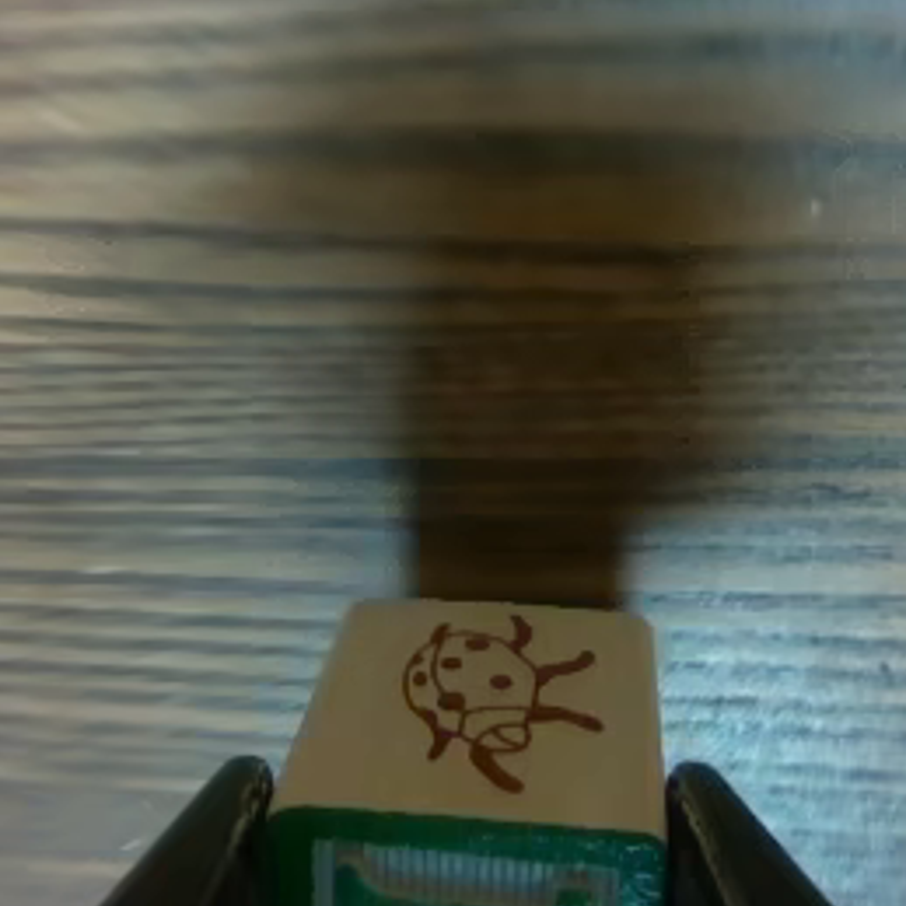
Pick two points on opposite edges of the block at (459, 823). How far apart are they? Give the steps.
Actual size ≈ 2.9 cm
Endpoints: (271, 823), (662, 823)
Apparent size = 662 - 271 = 391 px
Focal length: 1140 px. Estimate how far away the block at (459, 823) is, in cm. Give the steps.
Depth = focal length · actual size / apparent size = 1140 · 2.9 / 391 = 8.5 cm
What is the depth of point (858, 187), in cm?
10.9
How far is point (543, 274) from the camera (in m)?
0.116
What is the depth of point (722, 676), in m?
0.125
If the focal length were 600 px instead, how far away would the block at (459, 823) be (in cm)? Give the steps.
Depth = focal length · actual size / apparent size = 600 · 2.9 / 391 = 4.5 cm
